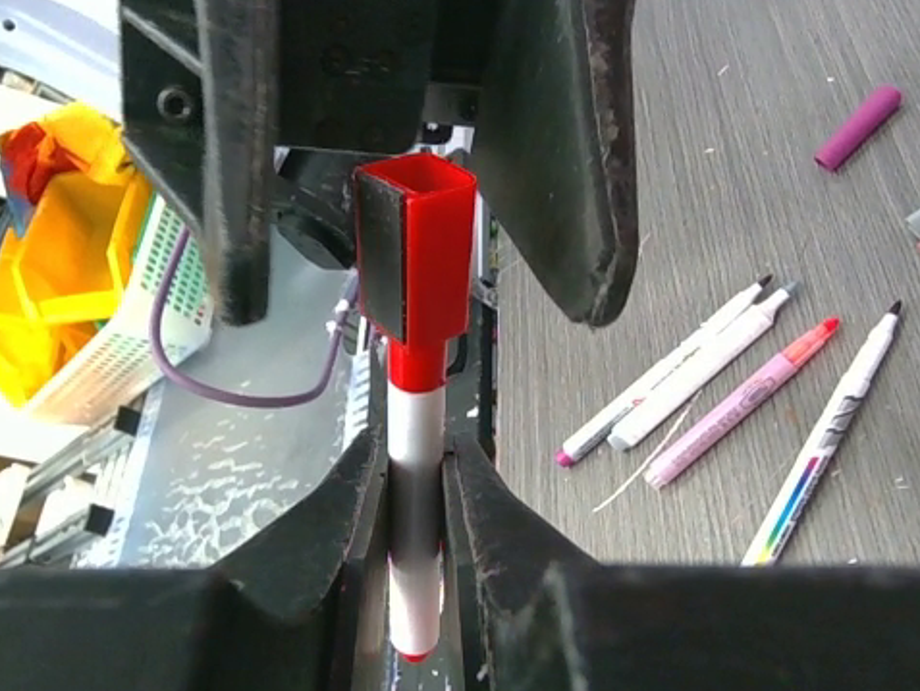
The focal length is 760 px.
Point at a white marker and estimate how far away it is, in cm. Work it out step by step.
Position in the image: (757, 317)
Edge pixels: (614, 444), (794, 287)
Span in pixels = √((794 − 614)² + (444 − 287)²) = 239 px
Actual span ≈ 10.8 cm
Depth = focal length × actual span / span in pixels = 760 × 10.8 / 239 = 34.3 cm
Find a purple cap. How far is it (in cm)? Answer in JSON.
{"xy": [886, 99], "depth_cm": 33.5}
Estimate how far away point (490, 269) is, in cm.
51.2
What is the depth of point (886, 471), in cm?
28.0
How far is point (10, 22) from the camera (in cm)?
38.0
